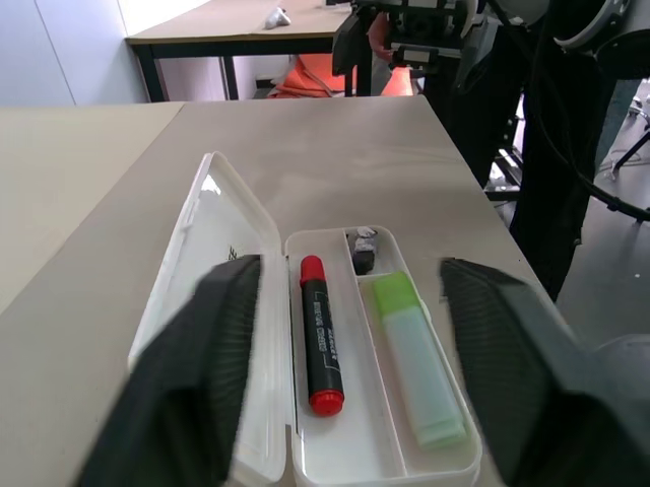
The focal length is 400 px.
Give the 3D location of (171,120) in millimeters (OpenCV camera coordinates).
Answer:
(-239, -195, 622)

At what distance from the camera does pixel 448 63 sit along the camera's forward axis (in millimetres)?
323

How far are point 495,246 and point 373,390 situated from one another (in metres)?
0.175

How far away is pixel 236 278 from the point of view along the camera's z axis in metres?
0.083

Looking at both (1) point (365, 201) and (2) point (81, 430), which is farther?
(1) point (365, 201)

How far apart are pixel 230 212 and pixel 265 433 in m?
0.126

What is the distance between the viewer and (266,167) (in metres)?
0.457

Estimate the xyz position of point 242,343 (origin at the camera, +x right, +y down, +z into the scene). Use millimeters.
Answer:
(-16, 20, 80)

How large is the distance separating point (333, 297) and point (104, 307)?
0.162 meters

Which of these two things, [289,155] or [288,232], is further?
[289,155]

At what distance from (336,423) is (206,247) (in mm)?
110

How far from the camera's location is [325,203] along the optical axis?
38.8 cm

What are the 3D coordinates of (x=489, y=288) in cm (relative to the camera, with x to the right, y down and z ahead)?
(3.2, 0.9, 7.8)

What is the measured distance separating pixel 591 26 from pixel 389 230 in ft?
0.791

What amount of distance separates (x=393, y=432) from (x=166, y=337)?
0.500 ft

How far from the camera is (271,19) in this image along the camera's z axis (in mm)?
1104

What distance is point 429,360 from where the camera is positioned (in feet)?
0.729

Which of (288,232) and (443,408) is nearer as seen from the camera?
(443,408)

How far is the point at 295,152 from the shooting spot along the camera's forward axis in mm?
490

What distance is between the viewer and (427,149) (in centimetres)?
49.9

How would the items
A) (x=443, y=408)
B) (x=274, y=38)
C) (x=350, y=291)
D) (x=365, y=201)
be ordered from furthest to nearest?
(x=274, y=38) → (x=365, y=201) → (x=350, y=291) → (x=443, y=408)

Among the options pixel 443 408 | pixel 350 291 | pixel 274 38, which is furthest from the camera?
pixel 274 38

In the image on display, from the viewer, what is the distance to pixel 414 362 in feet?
0.726
